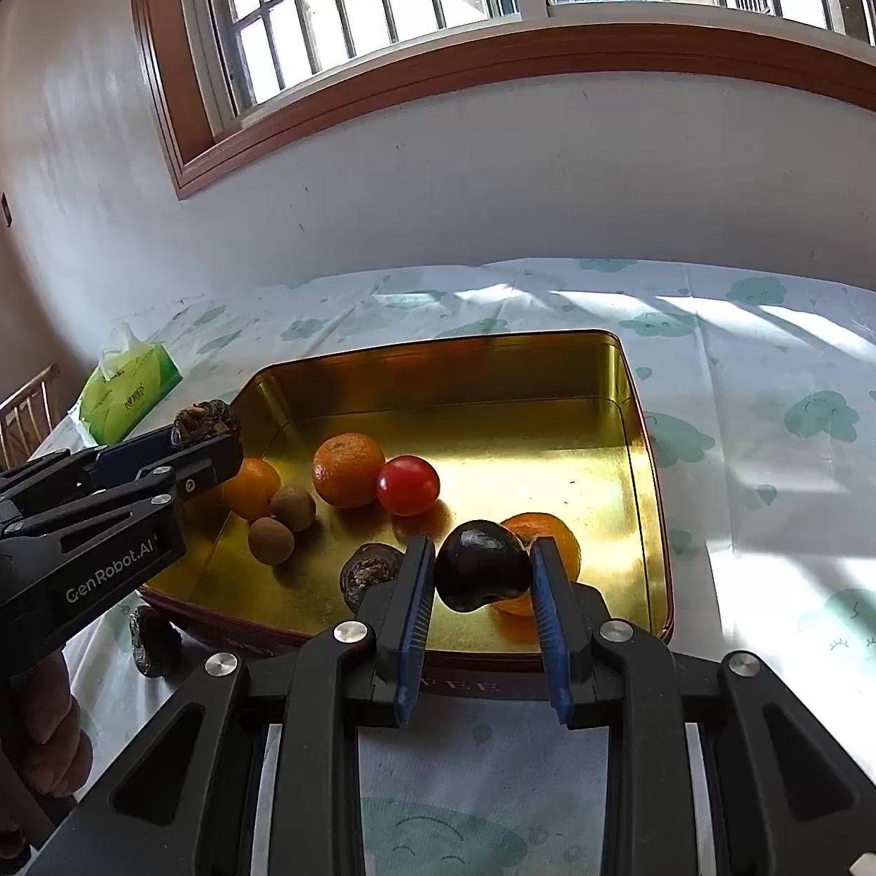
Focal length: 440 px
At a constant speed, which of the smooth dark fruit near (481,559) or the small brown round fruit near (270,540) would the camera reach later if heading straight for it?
the small brown round fruit

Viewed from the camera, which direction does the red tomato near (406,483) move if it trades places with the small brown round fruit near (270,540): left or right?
left

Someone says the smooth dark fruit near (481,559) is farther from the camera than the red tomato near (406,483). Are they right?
no

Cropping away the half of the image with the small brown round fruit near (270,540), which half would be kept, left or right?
right

